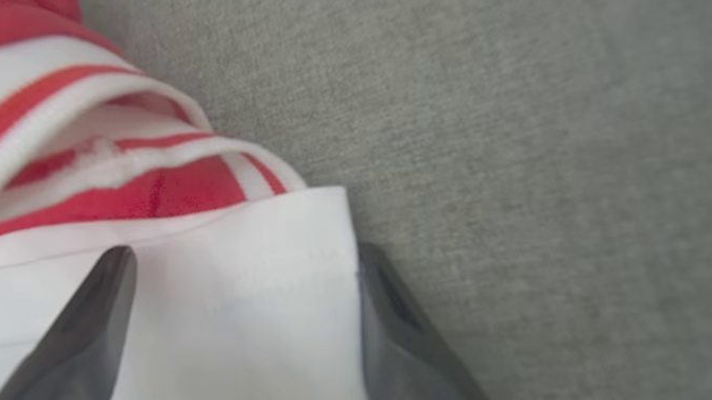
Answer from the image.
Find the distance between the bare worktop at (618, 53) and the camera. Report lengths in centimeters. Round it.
9 cm

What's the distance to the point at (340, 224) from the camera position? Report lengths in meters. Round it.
0.09 m

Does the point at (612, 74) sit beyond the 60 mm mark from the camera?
Yep

